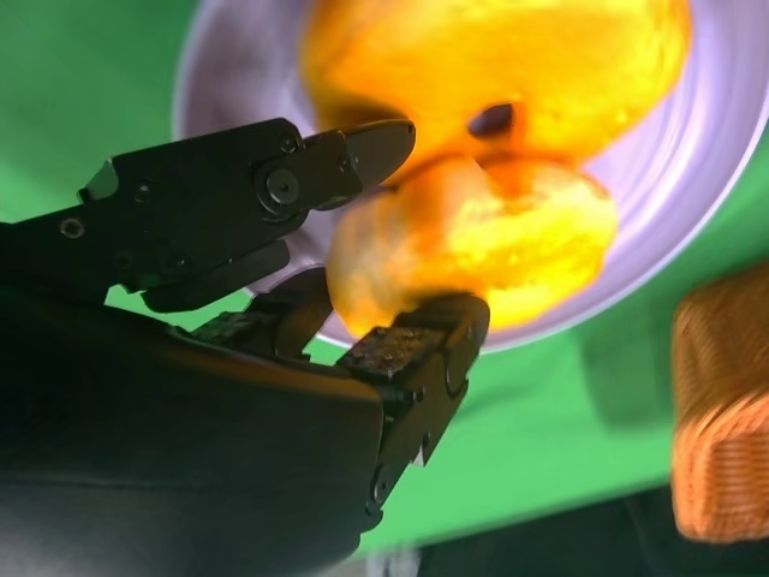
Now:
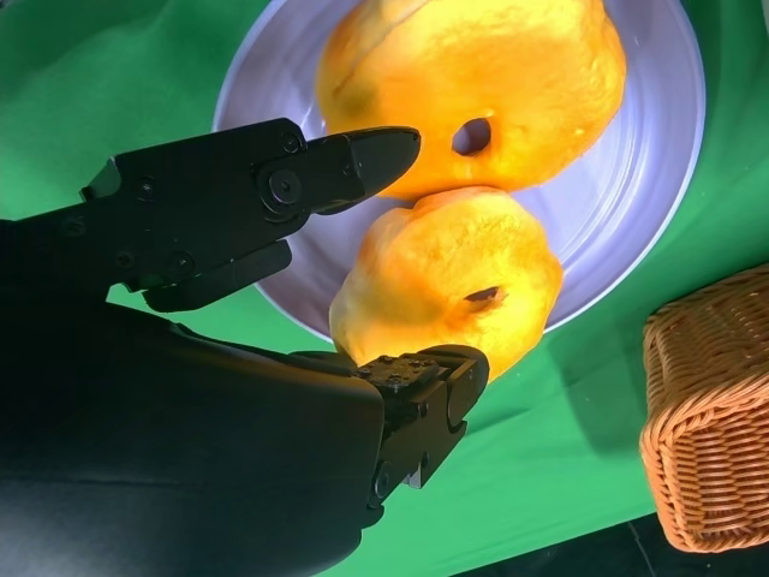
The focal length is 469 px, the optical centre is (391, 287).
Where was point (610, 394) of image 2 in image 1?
[628, 377]
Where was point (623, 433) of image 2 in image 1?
[637, 410]
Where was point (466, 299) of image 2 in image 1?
moved
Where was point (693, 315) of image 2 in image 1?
[738, 300]
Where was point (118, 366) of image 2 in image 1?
on the gripper
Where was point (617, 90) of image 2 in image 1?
moved
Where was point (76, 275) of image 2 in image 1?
on the gripper
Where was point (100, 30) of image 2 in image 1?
out of view
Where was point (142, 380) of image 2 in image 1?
on the gripper
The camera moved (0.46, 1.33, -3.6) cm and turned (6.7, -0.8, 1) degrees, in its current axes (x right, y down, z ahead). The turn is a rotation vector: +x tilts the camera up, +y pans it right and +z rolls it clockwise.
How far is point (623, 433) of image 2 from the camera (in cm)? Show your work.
In image 1: (637, 410)
Lens distortion: small
Without the rotation = (637, 410) rotated by (-6.7, 0.8, -1) degrees = (658, 467)
Parallax in x = 658 − 623 = 35 px
Pixels from centre = 658 − 391 = 267 px
Depth = (focal length × move right − pixels from centre × move ahead) / parallax = (469 × 0.46 − 267 × (-3.6)) / 35 = (215.74 − (-961.2)) / 35 = 1176.94 / 35 = 33.6 cm
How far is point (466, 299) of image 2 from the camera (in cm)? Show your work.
In image 1: it moved, so can't triangulate
Estimated depth ≈ 18.9 cm
